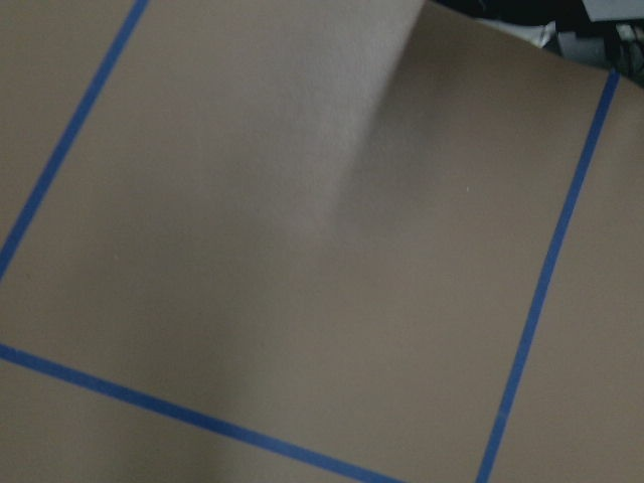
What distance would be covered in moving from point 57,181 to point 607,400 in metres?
0.471

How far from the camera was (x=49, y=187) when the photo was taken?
0.343 metres

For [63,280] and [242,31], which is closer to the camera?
[63,280]

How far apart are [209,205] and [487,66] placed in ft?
0.866

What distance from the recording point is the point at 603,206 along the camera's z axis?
403 millimetres

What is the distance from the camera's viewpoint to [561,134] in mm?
404

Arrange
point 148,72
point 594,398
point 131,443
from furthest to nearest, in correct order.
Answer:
point 594,398
point 148,72
point 131,443

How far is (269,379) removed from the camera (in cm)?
35.1

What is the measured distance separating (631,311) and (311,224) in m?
0.285

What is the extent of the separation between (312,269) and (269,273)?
0.034m

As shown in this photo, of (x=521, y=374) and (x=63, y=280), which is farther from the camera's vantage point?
(x=521, y=374)

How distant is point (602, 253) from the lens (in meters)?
0.398

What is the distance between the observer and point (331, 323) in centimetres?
36.2

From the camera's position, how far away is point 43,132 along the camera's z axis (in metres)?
0.345

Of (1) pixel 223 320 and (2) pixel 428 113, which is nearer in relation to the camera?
(1) pixel 223 320

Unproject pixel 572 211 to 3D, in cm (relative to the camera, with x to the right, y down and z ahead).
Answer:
(21.5, -2.4, 39.8)

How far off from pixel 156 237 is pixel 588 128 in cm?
37.7

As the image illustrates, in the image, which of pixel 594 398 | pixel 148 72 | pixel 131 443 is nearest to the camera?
pixel 131 443

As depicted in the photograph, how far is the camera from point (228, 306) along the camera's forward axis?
35.2 cm

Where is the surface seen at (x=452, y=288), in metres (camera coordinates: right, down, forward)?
(0.106, 0.039, 0.377)

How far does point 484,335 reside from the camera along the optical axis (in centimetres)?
37.7

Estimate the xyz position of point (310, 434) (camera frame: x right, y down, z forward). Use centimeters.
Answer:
(-0.9, 14.7, 35.2)
